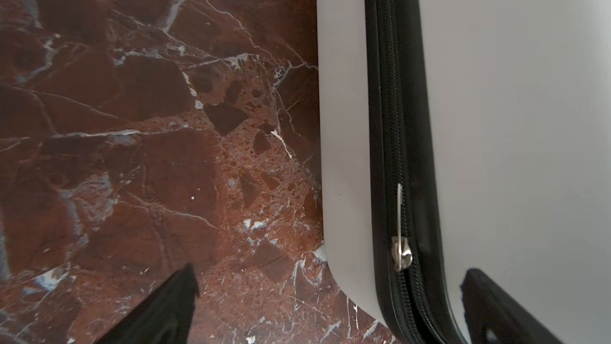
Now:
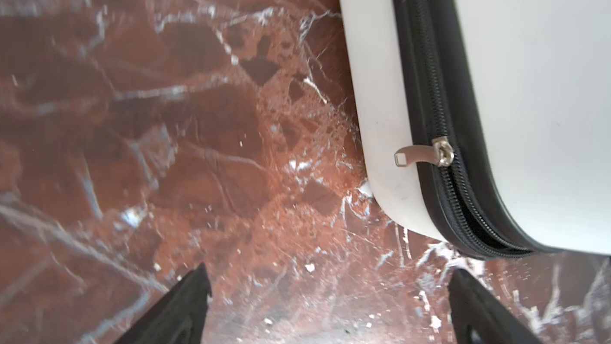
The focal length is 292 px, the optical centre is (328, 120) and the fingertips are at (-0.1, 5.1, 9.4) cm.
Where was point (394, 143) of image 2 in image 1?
[354, 218]
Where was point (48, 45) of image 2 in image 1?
out of view
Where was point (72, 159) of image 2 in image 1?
out of view
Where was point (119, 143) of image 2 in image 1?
[48, 191]
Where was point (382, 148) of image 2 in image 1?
[341, 221]
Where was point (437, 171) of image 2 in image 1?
[393, 271]
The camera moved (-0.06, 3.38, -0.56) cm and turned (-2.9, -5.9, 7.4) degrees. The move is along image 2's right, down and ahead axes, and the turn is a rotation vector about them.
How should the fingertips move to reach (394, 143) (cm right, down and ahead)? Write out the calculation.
Match in image 1: (354, 218)
Lens distortion: small
Without the rotation = (354, 218) rotated by (2.9, 5.9, -7.4) degrees = (396, 197)
Parallax in y = 197 - 143 = 54 px
Pixels from centre = 197 - 120 = 77 px
Depth = (focal length * move down - pixels from centre * move ahead) / parallax = (292 * 3.38 - 77 * (-0.56)) / 54 = (986.96 - (-43.12)) / 54 = 1030.08 / 54 = 19.1 cm
Right of the camera = (x - centre x) * depth / focal length = (394 - 328) * 19.1 / 292 = 4.3 cm
Down from the camera = (y - centre y) * depth / focal length = (143 - 120) * 19.1 / 292 = 1.5 cm
Offset = (right, down, depth) - fingertips = (4.3, 1.5, 19.1) - (-0.1, 5.1, 9.4) = (4.4, -3.6, 9.7) cm
Would closing now pinch that exact spot? no
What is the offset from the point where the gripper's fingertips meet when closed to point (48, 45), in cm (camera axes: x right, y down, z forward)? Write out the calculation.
Match in image 1: out of view, so can't triangulate
Estimated depth ~ 18.3 cm
Right of the camera ~ -17.6 cm
Down from the camera ~ -4.4 cm
Offset = (right, down, depth) - fingertips = (-17.6, -4.4, 18.3) - (-0.1, 5.1, 9.4) = (-17.5, -9.5, 8.9) cm
Would closing now pinch that exact spot? no
